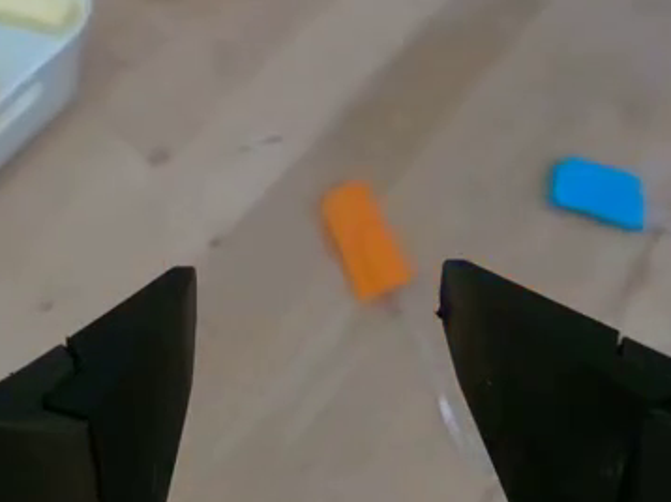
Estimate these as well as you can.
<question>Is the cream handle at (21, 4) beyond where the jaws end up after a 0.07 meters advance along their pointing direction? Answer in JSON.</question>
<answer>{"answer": true}</answer>
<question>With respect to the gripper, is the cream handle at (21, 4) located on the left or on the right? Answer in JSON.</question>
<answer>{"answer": "left"}</answer>
